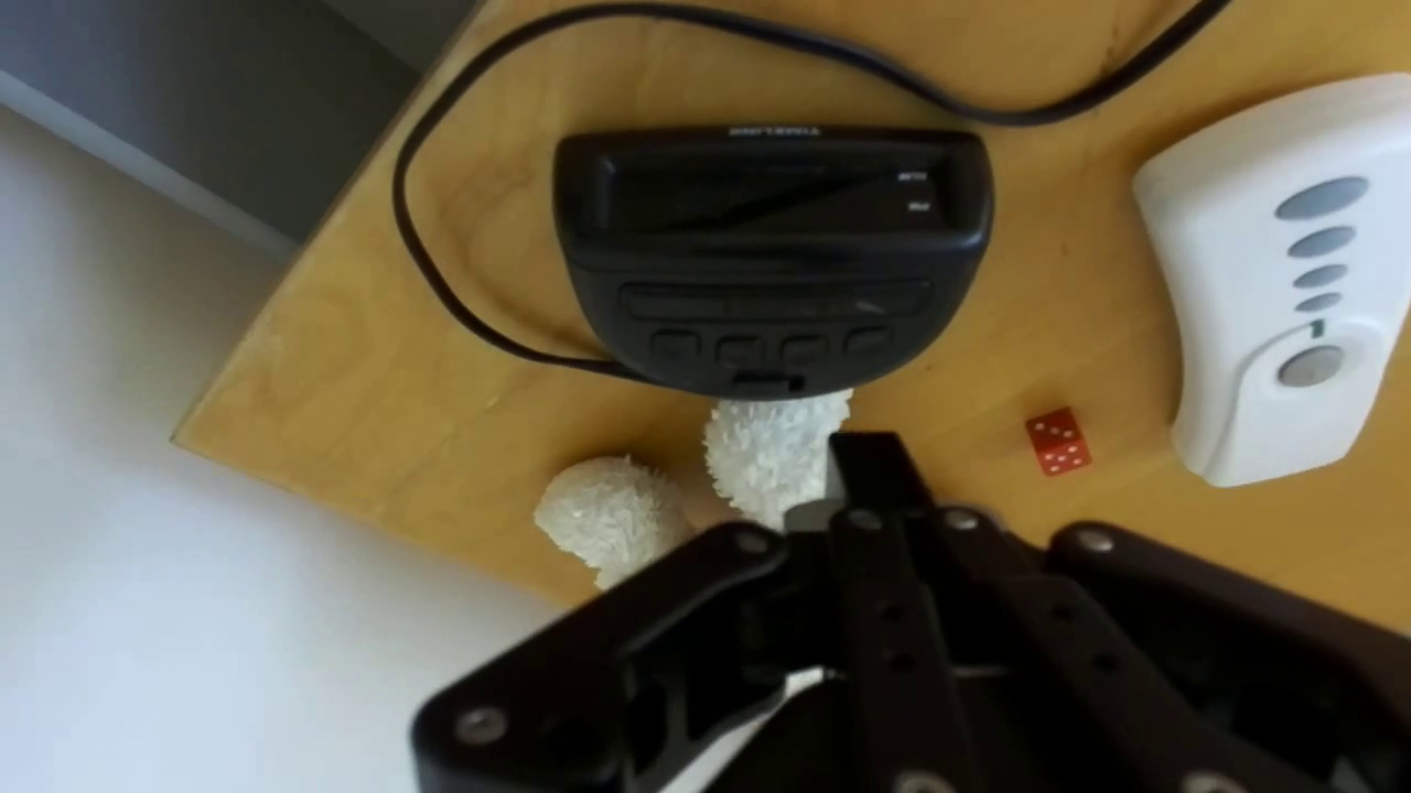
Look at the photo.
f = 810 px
[request] is the alarm clock radio thinner than 6.3 in across
Yes or no?
[reply] yes
[request] What depth does the camera see the red die at (inches)?
[reply] around 10.5 in
[request] Give me the depth of the alarm clock radio. (in inches)
[reply] around 6.8 in
[request] What's the distance to the white gadget from the camera position (inches)?
[reply] around 7.6 in
